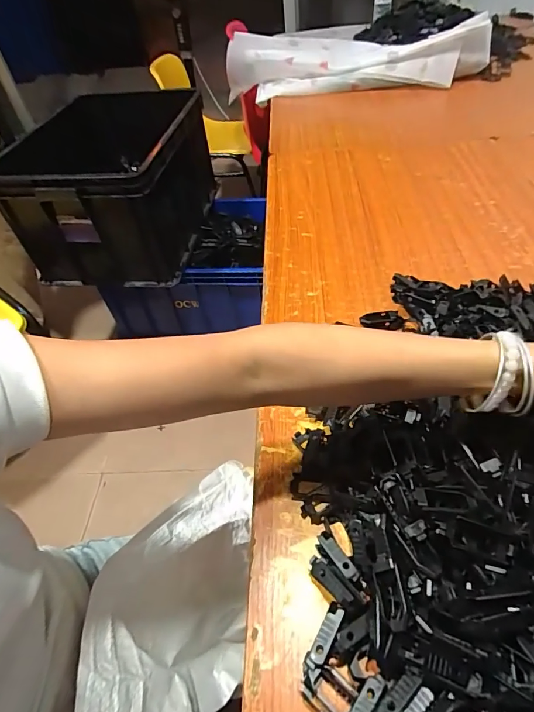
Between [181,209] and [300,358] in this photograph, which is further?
[181,209]

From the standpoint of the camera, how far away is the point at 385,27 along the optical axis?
1.284m

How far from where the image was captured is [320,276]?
628mm

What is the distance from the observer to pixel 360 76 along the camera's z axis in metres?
1.125

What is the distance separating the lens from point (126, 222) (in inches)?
40.60

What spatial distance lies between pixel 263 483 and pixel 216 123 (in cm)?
177.3

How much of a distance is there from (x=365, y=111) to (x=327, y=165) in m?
0.411

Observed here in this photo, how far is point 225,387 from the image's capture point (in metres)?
0.291

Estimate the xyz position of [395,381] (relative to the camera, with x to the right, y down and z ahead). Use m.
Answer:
(0.093, 0.018, 0.289)

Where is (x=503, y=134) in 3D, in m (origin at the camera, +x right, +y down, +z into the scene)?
(0.537, -0.500, 0.901)

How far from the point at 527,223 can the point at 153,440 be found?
1015 millimetres

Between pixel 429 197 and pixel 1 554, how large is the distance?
0.799 metres

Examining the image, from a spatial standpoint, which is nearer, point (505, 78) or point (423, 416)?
point (423, 416)

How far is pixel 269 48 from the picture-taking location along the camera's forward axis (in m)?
1.156

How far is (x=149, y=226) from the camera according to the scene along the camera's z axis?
40.82 inches

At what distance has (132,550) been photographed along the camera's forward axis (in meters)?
0.418

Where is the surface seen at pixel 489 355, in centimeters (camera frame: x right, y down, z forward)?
(15.4, 0.0, 27.3)

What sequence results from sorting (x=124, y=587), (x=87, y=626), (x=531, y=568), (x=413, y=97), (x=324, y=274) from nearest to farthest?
(x=531, y=568), (x=87, y=626), (x=124, y=587), (x=324, y=274), (x=413, y=97)

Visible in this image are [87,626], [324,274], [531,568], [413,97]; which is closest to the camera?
[531,568]

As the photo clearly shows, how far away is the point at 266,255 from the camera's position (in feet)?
2.214

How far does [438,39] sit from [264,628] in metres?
1.410

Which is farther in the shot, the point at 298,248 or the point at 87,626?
the point at 298,248

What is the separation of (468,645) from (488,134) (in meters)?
1.011
